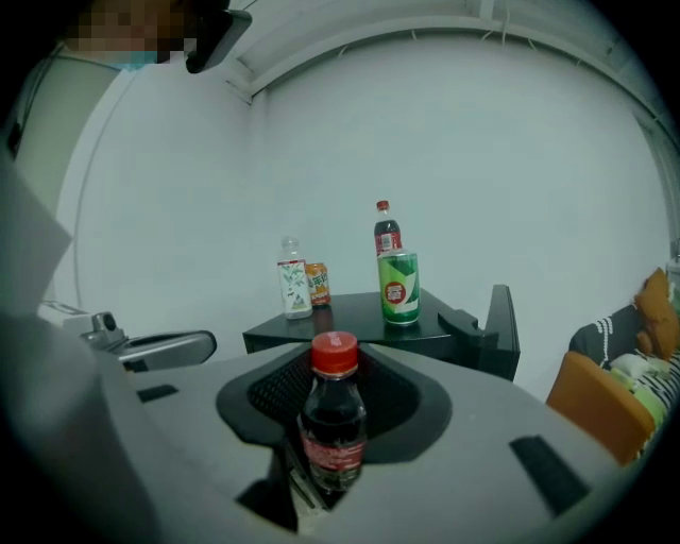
### Which sits closer to the camera, the green can at [398, 288] or the spot at pixel [426, 305], in this frame? Answer in a sentence.
The green can at [398, 288] is nearer the lens.

### Which sits closer to the camera, the spot at pixel [252, 209] or the orange can at [317, 284], in this frame? Answer in a sentence.
The orange can at [317, 284] is nearer the lens.

### Which sits closer to the camera, the spot at pixel [430, 367] or the spot at pixel [222, 233], in this frame? Answer in a sentence.
The spot at pixel [430, 367] is nearer the lens.

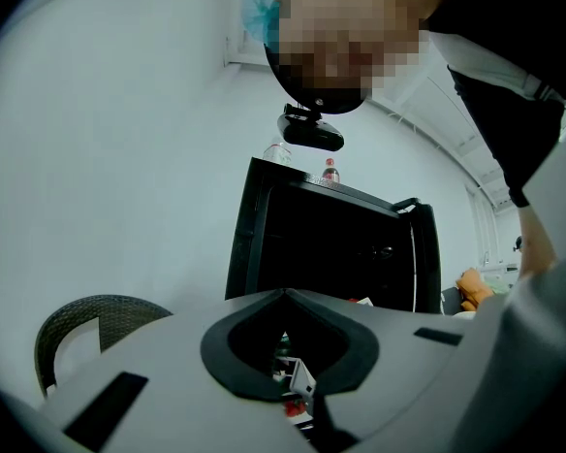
### Which sits closer to the camera, the spot at pixel [351, 171] or the spot at pixel [396, 114], in this frame? Answer in a sentence.
The spot at pixel [351, 171] is nearer the lens.

### Which sits closer to the camera, the spot at pixel [383, 130] or the spot at pixel [204, 285], in this frame? Answer in a sentence.
The spot at pixel [204, 285] is nearer the lens.

### Which sits closer to the camera, the spot at pixel [155, 260] or the spot at pixel [358, 313], in this frame? Answer in a sentence.
The spot at pixel [358, 313] is nearer the lens.

